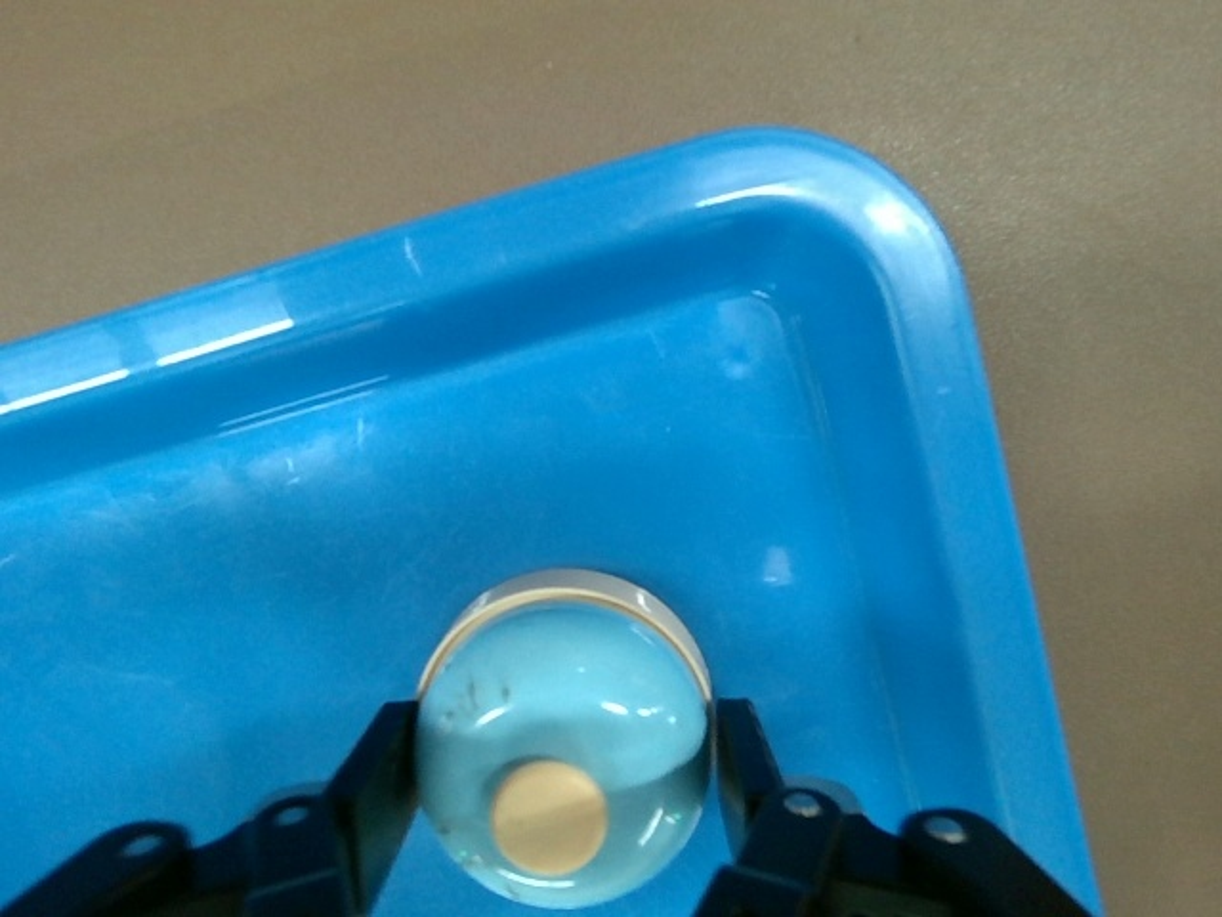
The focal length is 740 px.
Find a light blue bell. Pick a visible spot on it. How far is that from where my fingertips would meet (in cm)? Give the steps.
Where the fingertips would meet: pixel (566, 730), depth ≈ 16.4 cm
Light blue bell: pixel (564, 734), depth ≈ 12.8 cm
Ahead = object depth − fingertip depth = 12.8 − 16.4 = -3.6 cm
Right of the fingertips ≈ 0.2 cm
Down from the fingertips ≈ -1.3 cm
Distance = √(ahead² + right² + down²) = √((-3.6)² + 0.2² + (-1.3)²) = 3.8 cm
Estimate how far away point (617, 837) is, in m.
0.129
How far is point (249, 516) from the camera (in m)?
0.163
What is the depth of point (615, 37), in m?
0.153
